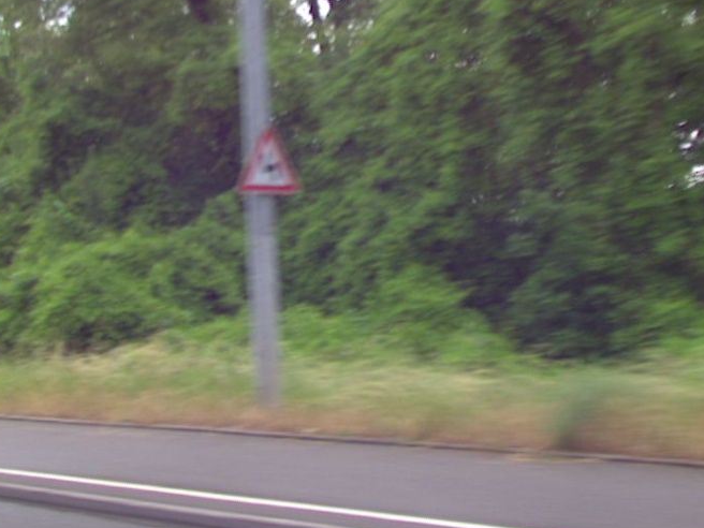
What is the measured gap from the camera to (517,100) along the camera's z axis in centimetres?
1842

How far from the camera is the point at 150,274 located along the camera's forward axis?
1820cm

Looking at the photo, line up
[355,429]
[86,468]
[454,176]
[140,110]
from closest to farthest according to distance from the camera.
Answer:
1. [86,468]
2. [355,429]
3. [454,176]
4. [140,110]

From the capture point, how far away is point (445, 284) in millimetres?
18688

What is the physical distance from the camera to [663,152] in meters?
16.2

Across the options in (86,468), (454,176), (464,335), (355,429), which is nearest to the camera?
(86,468)

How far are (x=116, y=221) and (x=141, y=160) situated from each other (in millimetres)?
1476

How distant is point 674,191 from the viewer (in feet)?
53.2

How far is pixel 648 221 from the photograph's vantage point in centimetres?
1686

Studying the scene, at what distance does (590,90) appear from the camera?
1769 centimetres

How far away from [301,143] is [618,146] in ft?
21.4

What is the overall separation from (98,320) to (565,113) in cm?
827

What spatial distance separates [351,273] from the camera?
63.5ft

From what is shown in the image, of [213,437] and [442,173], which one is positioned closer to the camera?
[213,437]

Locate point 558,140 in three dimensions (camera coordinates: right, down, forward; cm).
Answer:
(331, -193, 1790)

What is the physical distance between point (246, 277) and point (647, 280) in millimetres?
7135

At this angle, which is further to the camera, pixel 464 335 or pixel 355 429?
pixel 464 335

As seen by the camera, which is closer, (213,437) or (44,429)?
(213,437)

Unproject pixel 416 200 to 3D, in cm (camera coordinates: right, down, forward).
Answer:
(112, -109, 1942)

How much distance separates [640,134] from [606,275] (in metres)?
2.16

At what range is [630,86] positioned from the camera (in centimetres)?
1690

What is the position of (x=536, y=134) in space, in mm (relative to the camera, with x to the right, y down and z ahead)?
(2926, -2014, 17787)

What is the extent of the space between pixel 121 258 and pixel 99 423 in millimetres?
6130
